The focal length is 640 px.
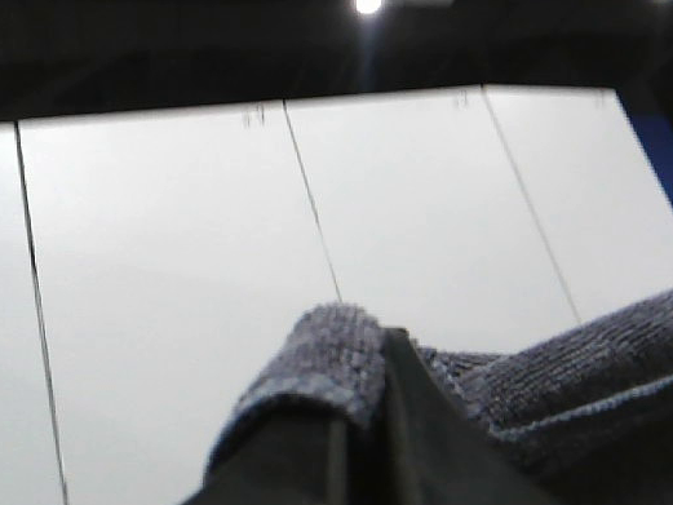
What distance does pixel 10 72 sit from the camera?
2.40 metres

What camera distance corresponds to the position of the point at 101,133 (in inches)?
34.60

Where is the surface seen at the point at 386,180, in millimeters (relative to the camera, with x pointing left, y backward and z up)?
(-80, -1008, 115)

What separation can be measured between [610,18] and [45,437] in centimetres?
360.6

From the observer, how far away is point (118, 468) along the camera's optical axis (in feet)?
2.43

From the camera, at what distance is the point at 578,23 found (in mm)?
3383

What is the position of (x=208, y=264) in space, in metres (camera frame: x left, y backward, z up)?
(0.170, -0.859, -0.015)

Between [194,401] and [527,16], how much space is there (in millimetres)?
3127

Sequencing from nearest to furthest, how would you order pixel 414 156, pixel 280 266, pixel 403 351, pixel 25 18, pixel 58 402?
pixel 403 351
pixel 58 402
pixel 280 266
pixel 414 156
pixel 25 18

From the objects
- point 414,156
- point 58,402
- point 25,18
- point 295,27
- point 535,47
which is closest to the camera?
point 58,402

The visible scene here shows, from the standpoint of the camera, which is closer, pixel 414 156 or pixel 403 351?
pixel 403 351

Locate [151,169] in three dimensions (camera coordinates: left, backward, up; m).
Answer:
(0.253, -0.882, 0.114)

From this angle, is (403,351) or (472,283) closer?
(403,351)

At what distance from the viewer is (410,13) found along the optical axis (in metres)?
3.10

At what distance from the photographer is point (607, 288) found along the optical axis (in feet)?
3.55

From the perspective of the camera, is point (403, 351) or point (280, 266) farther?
point (280, 266)

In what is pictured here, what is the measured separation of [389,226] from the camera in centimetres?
97.5

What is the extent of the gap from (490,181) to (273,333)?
47.4 cm

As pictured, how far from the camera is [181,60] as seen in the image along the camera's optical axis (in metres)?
2.66

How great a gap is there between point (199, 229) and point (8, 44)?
2016 mm

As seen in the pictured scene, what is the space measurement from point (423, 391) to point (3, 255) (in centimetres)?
79.5

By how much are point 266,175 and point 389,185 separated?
19.8cm

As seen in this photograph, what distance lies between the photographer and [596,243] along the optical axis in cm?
111.1
